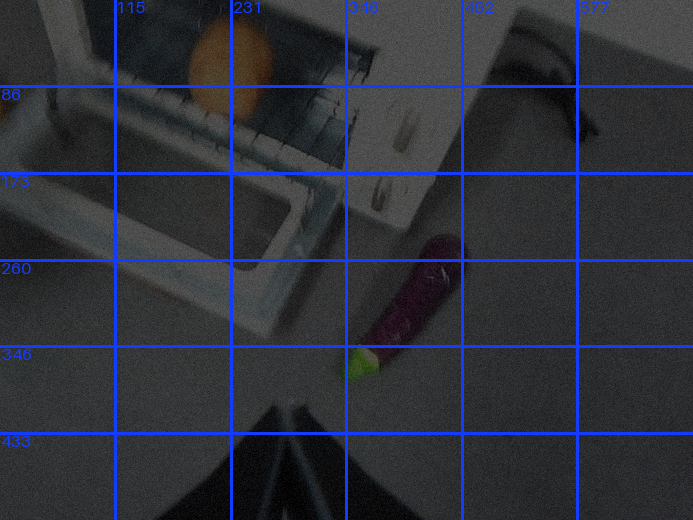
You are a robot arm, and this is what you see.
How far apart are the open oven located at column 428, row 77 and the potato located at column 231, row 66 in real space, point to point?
Close to 15.4 cm.
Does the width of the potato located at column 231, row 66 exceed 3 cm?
Yep.
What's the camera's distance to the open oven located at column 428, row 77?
Estimated at 40.5 cm.
